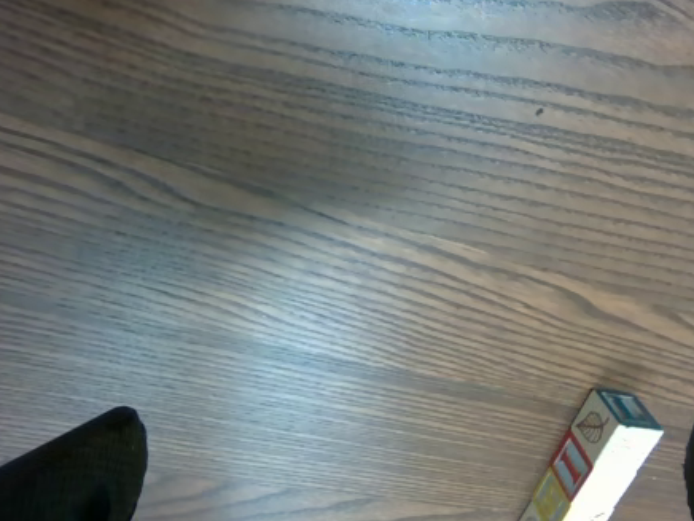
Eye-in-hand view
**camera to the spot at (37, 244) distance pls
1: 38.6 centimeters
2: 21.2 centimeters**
2

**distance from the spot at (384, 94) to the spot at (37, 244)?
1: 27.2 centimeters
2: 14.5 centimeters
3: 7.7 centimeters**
2

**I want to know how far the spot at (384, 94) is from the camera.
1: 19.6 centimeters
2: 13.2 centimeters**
1

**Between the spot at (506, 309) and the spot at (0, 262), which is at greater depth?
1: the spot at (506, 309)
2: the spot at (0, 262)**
1

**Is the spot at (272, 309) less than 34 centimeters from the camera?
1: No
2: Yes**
2

